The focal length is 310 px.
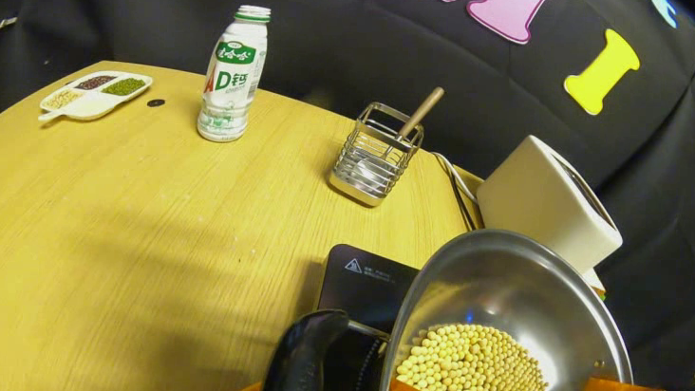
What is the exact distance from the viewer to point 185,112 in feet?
1.291

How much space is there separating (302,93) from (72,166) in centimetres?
46.3

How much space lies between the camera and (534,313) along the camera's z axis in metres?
0.221

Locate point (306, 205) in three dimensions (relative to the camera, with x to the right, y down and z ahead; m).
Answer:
(-0.045, 0.012, 0.329)

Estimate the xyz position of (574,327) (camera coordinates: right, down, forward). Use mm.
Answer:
(221, 127, 201)

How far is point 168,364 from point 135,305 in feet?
0.192

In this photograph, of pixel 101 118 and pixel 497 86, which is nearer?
pixel 101 118

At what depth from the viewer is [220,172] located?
1.055ft

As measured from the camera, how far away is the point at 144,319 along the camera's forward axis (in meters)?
0.167

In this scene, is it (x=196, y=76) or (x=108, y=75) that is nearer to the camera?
(x=108, y=75)

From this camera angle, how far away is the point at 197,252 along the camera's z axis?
23.2 centimetres

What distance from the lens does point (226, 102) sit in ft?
1.057

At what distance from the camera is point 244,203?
0.977ft

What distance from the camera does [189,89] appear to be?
0.452 meters

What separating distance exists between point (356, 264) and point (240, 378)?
12.7cm

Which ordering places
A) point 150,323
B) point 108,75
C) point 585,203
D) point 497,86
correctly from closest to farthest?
point 150,323 < point 585,203 < point 108,75 < point 497,86

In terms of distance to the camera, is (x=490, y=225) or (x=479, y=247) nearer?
(x=479, y=247)

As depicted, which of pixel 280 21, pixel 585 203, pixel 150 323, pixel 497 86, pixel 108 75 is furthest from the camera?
pixel 497 86

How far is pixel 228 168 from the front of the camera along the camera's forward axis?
0.331m

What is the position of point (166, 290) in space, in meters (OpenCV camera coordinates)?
(-0.139, 0.079, 0.193)

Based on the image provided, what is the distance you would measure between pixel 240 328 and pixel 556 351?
0.947ft

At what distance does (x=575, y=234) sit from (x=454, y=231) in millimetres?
168

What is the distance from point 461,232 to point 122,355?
16.33 inches
